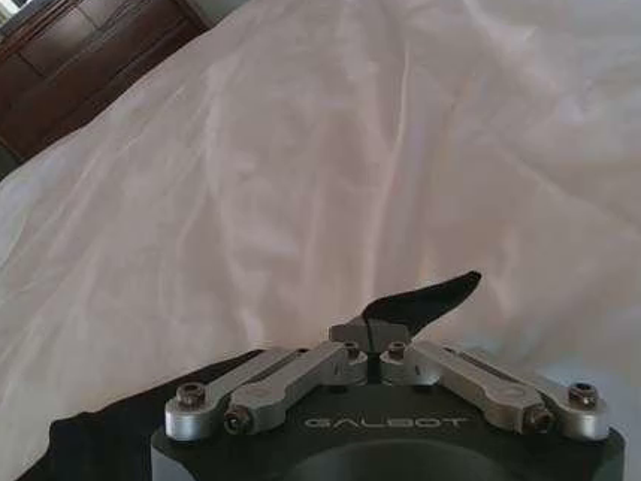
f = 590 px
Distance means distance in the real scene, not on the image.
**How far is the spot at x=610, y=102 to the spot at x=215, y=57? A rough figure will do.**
35 inches.

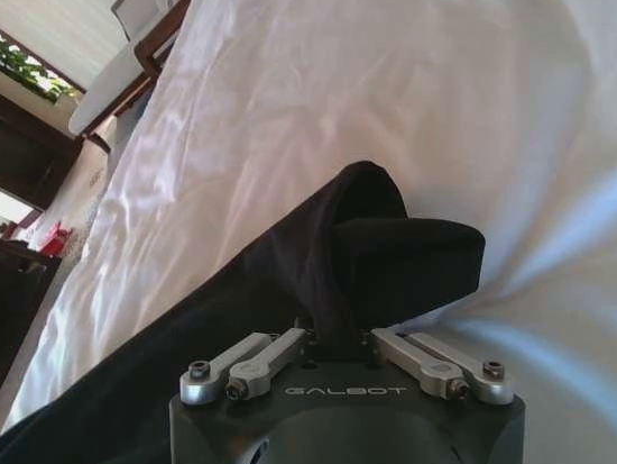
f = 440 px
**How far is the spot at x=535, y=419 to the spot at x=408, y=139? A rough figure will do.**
7 inches.

